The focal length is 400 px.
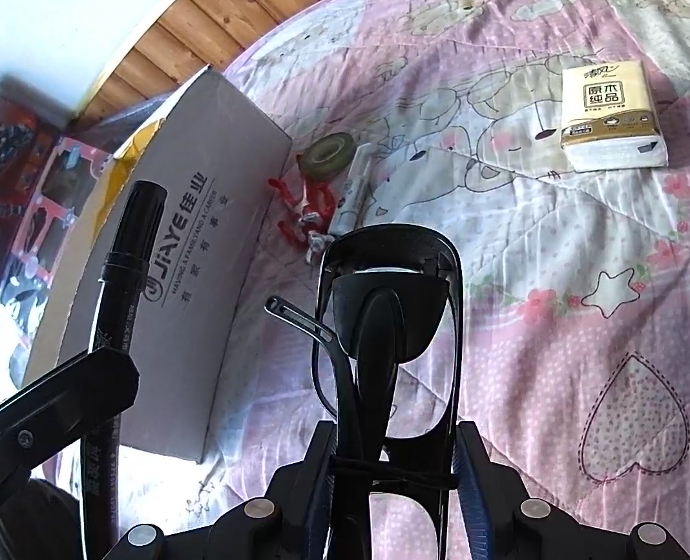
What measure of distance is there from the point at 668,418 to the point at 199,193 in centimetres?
32.2

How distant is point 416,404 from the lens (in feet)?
0.597

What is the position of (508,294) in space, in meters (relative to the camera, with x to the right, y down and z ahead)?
(0.077, 0.006, 0.177)

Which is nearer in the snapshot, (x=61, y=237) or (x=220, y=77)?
(x=220, y=77)

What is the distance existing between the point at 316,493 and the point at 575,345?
12.6 cm

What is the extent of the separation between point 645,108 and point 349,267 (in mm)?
167

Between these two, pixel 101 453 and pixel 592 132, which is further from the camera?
pixel 592 132

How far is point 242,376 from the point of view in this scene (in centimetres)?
26.7

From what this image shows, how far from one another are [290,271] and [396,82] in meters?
0.196

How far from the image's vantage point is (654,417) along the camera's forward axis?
11.5 cm

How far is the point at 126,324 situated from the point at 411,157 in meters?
0.217

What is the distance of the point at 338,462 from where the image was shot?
0.323 feet

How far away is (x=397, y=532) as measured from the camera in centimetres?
15.5

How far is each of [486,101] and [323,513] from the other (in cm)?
26.9

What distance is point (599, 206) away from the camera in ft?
0.549

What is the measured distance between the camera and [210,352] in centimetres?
28.5

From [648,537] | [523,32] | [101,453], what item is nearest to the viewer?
[648,537]

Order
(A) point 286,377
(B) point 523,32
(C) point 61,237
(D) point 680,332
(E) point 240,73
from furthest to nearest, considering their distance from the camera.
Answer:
(C) point 61,237 → (E) point 240,73 → (B) point 523,32 → (A) point 286,377 → (D) point 680,332

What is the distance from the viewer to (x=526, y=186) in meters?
0.200

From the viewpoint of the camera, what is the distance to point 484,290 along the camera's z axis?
18.6 centimetres

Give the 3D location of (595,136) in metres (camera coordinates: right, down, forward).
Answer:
(0.119, -0.075, 0.159)

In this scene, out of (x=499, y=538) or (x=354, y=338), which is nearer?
(x=499, y=538)

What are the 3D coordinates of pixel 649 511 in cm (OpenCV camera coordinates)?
(11.3, 8.4, 9.7)
